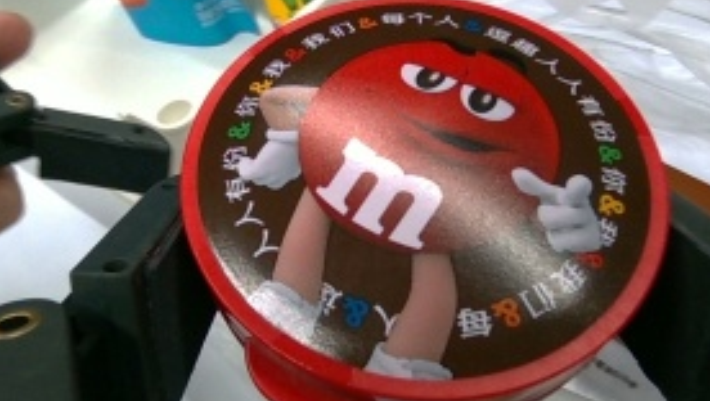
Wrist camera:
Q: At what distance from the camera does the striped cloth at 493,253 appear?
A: I can't tell, because I don't see any striped cloth.
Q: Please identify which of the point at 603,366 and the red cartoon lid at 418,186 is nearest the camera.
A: The red cartoon lid at 418,186
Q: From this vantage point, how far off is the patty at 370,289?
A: I can't spot any patty.
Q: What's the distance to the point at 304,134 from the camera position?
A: 0.082 meters
